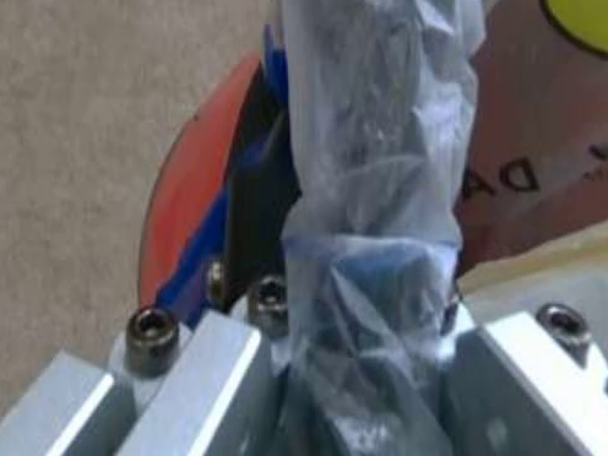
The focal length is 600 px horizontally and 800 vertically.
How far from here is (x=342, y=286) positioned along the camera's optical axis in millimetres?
96

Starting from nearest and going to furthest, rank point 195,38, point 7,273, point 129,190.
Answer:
point 7,273, point 129,190, point 195,38

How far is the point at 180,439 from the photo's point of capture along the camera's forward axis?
0.074 m

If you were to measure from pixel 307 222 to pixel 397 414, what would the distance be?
1.06 inches

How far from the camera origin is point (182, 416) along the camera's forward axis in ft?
0.253

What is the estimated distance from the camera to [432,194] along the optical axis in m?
0.101

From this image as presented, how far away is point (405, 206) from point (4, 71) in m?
0.485

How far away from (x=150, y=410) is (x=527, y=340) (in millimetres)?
53

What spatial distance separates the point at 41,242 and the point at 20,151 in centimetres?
6.3

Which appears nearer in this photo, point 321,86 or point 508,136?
point 321,86

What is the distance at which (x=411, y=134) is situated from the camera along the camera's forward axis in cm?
10.1

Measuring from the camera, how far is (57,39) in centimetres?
52.1

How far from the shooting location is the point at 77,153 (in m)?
0.499

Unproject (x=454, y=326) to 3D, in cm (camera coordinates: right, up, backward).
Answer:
(2.4, -1.2, -10.1)

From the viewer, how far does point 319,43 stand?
10.8 cm

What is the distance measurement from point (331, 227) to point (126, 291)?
1.354 ft

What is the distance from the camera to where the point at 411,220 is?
10.0 centimetres

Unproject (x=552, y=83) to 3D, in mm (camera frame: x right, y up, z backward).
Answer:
(85, 38, -209)

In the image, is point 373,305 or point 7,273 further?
point 7,273

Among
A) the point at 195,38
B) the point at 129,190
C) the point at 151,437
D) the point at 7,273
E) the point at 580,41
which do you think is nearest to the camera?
the point at 151,437

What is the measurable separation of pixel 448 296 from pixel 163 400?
48mm

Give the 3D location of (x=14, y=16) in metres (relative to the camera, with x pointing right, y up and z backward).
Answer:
(-0.261, 0.142, -0.508)

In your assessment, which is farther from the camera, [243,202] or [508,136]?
[508,136]
